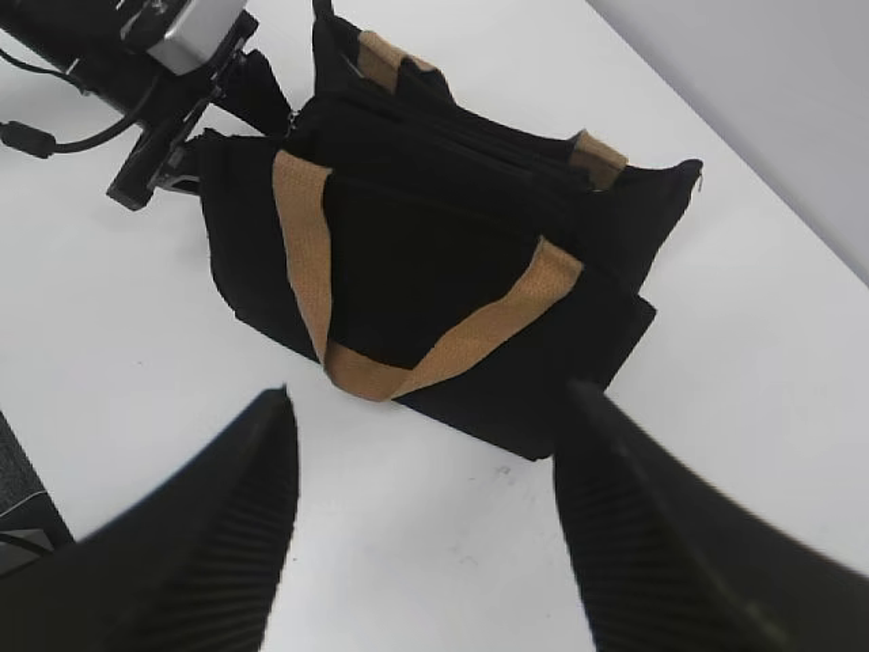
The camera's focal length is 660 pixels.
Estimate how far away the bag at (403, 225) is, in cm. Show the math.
Actual span ≈ 22.6 cm
Edges: (198, 136), (645, 330)
Apparent span = √((645 − 198)² + (330 − 136)²) = 487 px
Distance from the camera = focal length × actual span / apparent span = 660 × 22.6 / 487 = 30.6 cm
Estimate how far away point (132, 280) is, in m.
0.469
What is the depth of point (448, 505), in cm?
43.1
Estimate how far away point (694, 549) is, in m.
0.072
